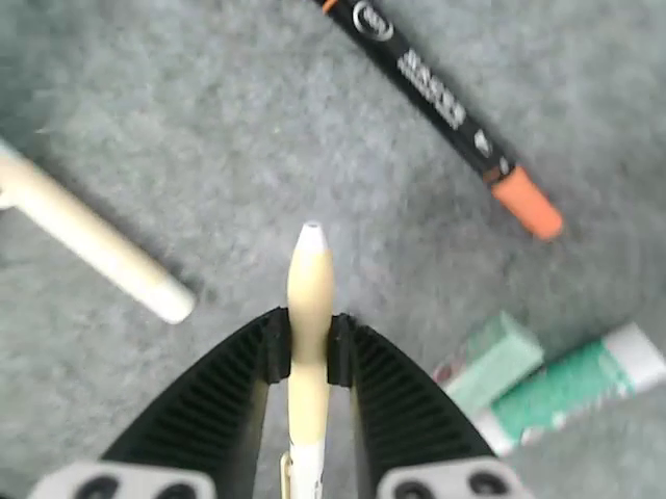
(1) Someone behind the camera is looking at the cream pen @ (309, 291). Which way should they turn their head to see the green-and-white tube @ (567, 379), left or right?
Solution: right
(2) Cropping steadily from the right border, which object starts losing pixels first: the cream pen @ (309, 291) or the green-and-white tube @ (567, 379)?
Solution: the green-and-white tube
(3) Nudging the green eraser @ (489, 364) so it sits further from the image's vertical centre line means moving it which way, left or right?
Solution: right
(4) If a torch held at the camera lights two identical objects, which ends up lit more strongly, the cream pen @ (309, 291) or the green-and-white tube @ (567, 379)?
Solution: the cream pen
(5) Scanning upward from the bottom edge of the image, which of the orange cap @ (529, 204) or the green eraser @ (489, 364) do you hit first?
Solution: the green eraser
